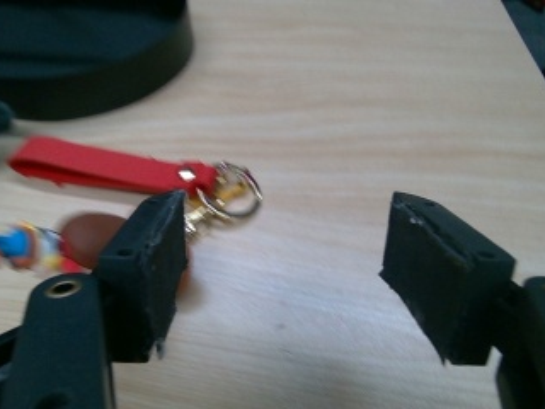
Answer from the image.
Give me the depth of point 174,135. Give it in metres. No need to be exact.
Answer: The camera depth at point 174,135 is 0.20 metres.
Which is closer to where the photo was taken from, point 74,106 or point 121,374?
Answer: Depth-wise, of point 74,106 and point 121,374, the nearer is point 121,374.
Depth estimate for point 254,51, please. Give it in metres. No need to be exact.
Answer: The depth of point 254,51 is 0.26 metres.
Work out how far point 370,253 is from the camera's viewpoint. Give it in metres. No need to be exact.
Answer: From where the picture was taken, point 370,253 is about 0.16 metres away.
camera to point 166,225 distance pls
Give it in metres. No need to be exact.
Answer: The depth of point 166,225 is 0.08 metres.
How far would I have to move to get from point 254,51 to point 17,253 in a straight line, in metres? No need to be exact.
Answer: The direct distance between point 254,51 and point 17,253 works out to 0.21 metres.
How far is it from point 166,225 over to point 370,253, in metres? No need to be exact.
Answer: Measured point to point, point 166,225 and point 370,253 are 0.10 metres apart.
